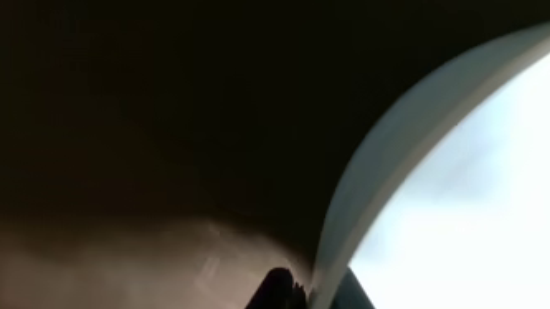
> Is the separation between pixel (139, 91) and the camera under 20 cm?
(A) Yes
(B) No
A
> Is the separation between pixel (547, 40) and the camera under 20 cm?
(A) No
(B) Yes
B
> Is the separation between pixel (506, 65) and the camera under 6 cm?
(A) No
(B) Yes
A
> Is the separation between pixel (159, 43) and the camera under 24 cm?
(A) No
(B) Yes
B
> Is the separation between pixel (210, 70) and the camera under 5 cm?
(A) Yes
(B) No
B
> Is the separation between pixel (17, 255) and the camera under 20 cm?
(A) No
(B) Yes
B
